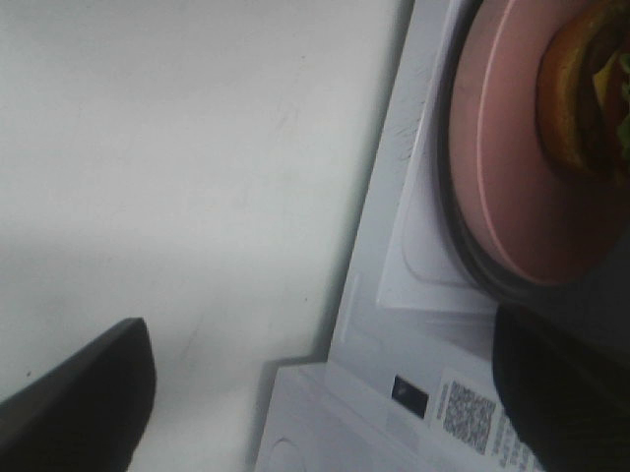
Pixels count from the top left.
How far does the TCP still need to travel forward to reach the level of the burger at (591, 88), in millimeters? 153 mm
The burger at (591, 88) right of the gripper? Yes
